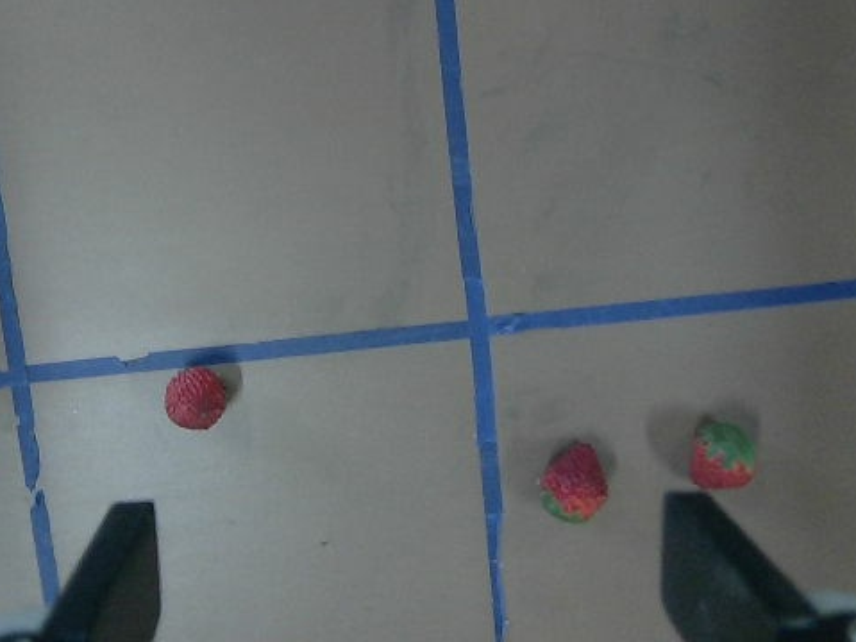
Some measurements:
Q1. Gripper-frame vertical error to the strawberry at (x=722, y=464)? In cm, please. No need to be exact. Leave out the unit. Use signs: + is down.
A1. 9

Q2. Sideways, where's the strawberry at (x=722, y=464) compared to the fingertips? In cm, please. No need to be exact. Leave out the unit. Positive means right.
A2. 17

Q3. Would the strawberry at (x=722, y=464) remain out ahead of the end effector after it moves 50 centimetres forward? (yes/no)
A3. no

